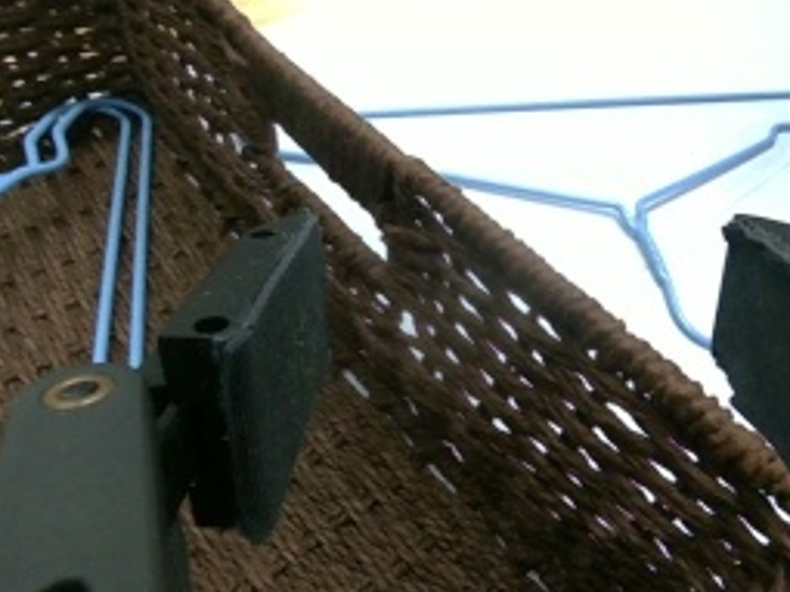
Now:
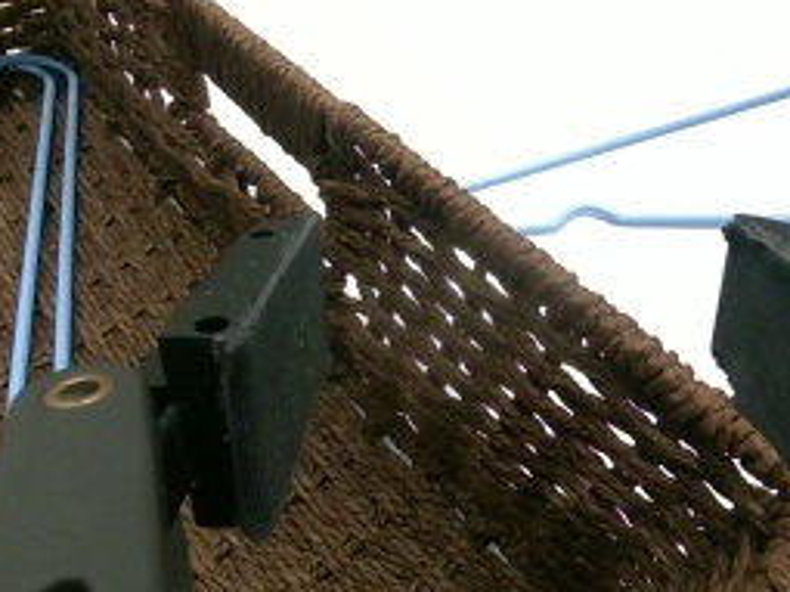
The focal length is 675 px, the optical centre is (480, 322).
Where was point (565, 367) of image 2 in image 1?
[611, 406]
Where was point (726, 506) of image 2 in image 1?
[761, 541]
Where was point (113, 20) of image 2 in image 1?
[191, 71]
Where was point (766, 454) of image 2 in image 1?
out of view
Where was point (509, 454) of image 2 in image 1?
[554, 485]
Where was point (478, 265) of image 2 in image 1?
[532, 310]
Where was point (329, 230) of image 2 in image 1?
[390, 271]
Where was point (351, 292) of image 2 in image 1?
[407, 329]
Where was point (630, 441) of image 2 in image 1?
[671, 478]
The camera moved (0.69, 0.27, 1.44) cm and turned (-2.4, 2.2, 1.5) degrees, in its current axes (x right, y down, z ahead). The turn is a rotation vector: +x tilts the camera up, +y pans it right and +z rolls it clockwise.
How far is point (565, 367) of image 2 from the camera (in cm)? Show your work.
In image 1: (611, 406)
Lens distortion: small
Corrected for the turn = (611, 406) rotated by (2.4, -2.2, -1.5) degrees = (586, 374)
Disparity in x = 586 - 565 = 21 px
Pixels from centre = 586 - 480 = 106 px
Depth = (focal length × move right - pixels from centre × move ahead) / disparity = (675 × 0.69 - 106 × 1.44) / 21 = (465.75 - 152.64) / 21 = 313.11 / 21 = 14.9 cm
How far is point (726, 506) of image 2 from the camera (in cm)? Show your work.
In image 1: (761, 541)
Lens distortion: small
Corrected for the turn = (761, 541) rotated by (2.4, -2.2, -1.5) degrees = (733, 500)
Disparity in x = 733 - 726 = 7 px, too small to triangulate
Depth ≈ 13.2 cm
